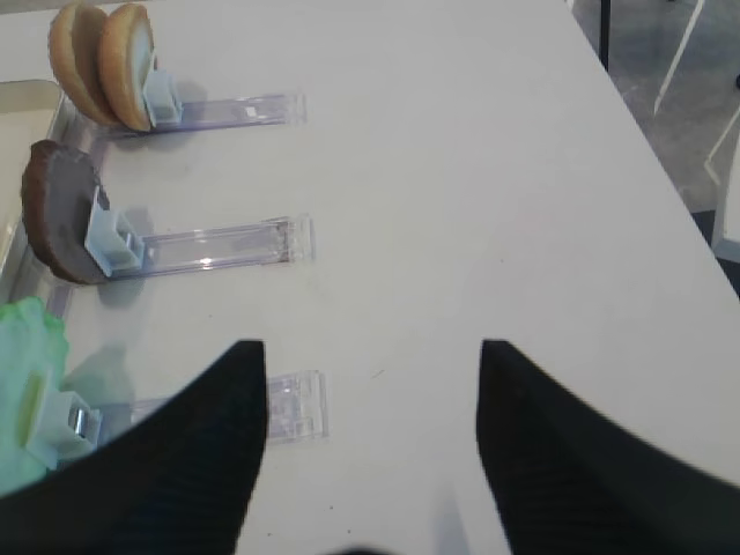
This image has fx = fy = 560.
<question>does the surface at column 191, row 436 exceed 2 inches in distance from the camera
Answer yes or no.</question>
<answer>Yes</answer>
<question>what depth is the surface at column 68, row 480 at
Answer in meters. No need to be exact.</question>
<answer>0.07 meters</answer>
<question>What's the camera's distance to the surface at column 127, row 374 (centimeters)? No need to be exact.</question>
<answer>35 centimeters</answer>
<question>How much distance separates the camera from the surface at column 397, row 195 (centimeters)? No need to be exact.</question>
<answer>42 centimeters</answer>
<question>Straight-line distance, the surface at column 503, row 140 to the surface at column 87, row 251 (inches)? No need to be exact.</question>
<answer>12 inches</answer>
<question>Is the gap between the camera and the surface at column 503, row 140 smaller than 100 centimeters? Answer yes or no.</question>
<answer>Yes</answer>
